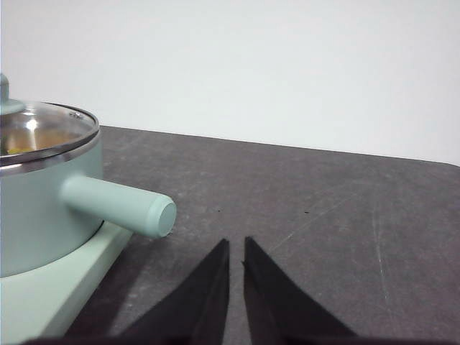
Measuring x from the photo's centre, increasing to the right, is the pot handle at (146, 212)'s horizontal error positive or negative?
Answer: negative
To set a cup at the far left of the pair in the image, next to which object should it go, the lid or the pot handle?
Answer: the lid
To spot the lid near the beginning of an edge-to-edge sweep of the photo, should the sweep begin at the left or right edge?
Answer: left
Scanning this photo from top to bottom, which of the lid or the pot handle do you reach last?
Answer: the pot handle
